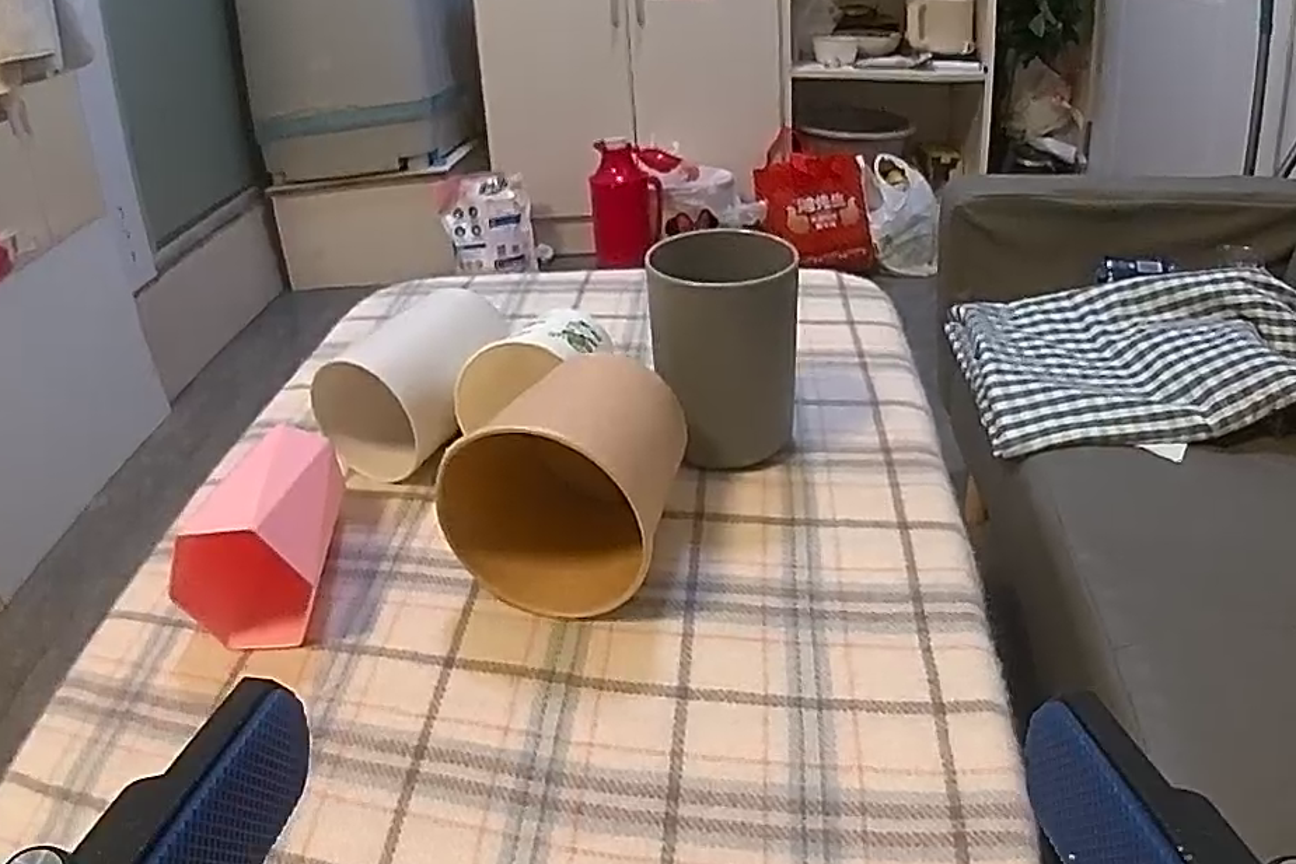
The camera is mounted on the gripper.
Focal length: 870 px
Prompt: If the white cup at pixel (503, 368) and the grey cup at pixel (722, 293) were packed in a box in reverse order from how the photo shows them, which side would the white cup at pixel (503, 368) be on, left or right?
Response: right

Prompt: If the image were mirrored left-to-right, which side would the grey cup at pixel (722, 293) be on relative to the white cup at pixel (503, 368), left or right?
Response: left

